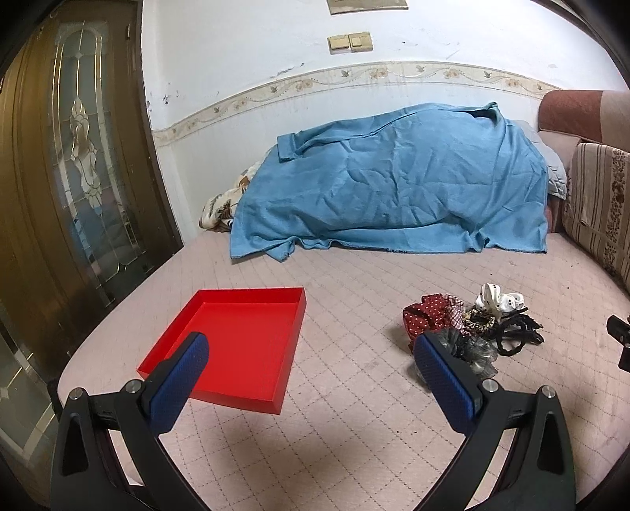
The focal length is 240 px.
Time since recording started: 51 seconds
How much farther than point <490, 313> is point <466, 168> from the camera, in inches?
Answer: 7.9 inches.
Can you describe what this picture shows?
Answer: Two gripper arms with blue pads reach over a pale quilted surface holding a red tray and a small pile of hair ties, with a blue cloth draped over something at the back by the wall.
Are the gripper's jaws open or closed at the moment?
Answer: The gripper is open.
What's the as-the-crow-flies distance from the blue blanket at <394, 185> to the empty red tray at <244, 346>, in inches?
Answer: 19.8 inches.
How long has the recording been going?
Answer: It has been going for 51 seconds.
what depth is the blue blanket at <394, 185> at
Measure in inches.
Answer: 22.4 inches.
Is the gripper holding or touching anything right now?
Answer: No, nothing
